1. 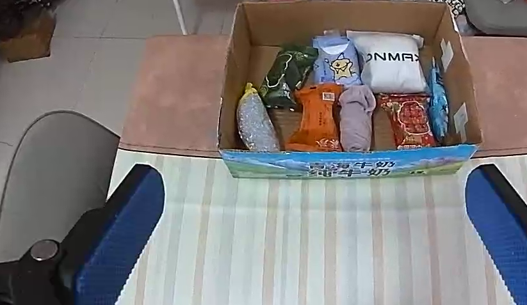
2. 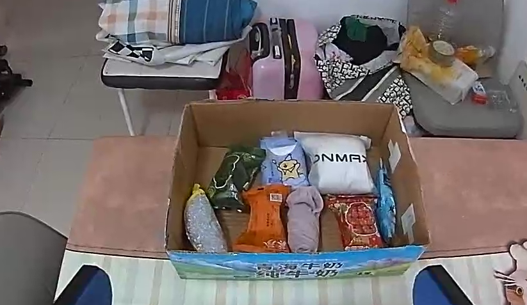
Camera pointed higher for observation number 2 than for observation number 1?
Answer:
yes
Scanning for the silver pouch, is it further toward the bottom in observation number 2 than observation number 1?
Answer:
yes
